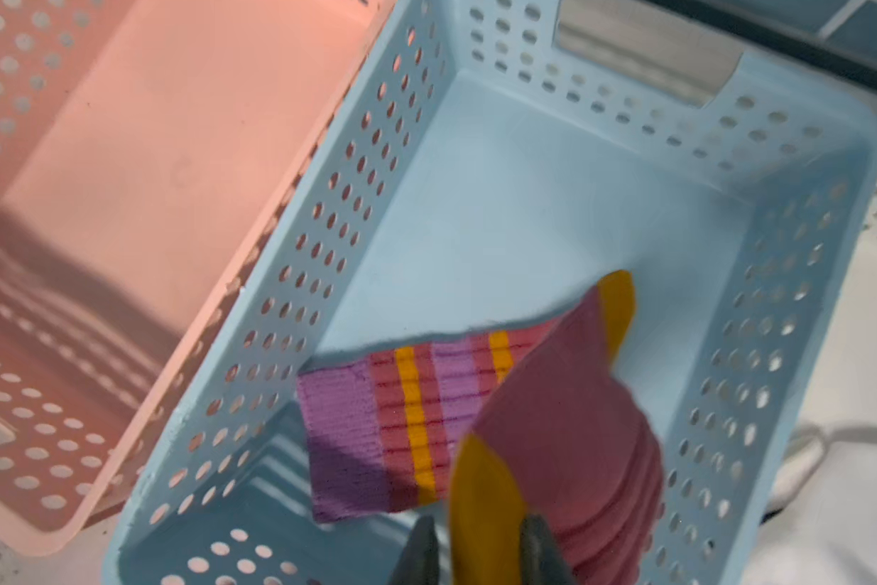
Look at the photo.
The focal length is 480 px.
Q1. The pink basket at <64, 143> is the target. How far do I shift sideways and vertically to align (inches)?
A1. 9.9 inches to the left and 0.6 inches up

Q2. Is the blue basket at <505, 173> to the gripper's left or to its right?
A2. Right

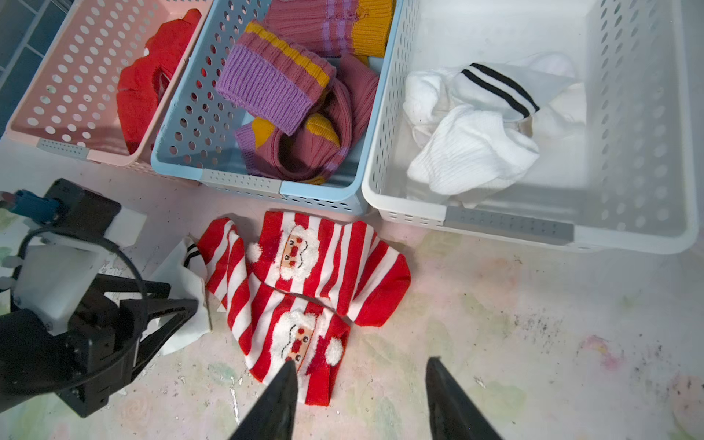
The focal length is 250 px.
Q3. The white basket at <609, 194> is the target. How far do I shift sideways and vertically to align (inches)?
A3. 8.7 inches to the right and 0.6 inches up

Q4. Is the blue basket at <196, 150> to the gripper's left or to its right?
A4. Left

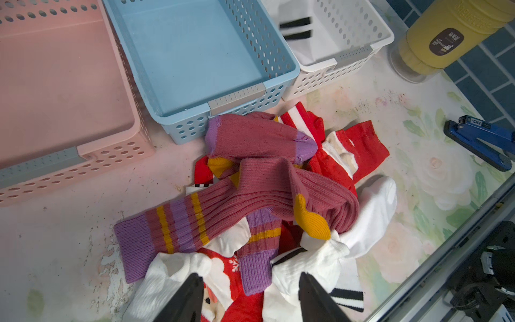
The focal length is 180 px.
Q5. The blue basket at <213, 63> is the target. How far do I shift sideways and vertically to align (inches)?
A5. 2.8 inches to the left and 4.1 inches up

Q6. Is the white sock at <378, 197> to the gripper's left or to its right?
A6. Right

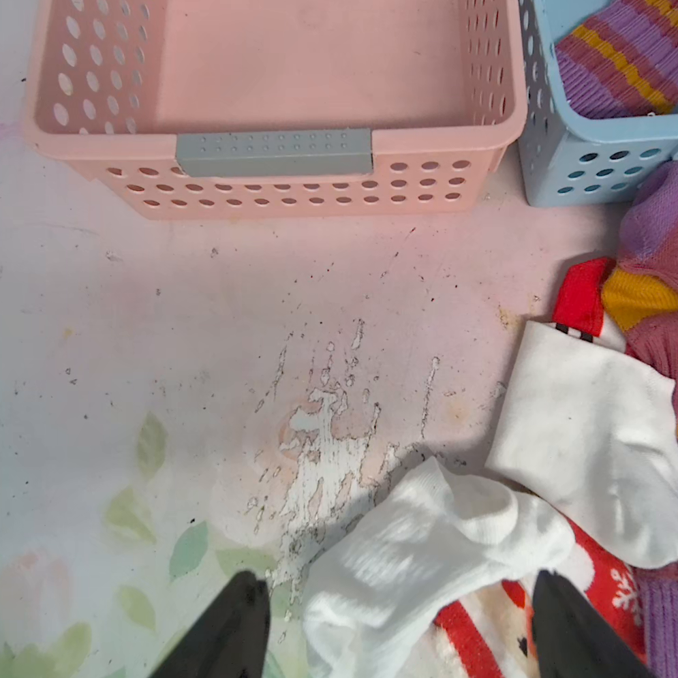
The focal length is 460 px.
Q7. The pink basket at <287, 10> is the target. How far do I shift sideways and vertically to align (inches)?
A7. 3.0 inches to the left and 4.7 inches up

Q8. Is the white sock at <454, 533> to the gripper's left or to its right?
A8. Right

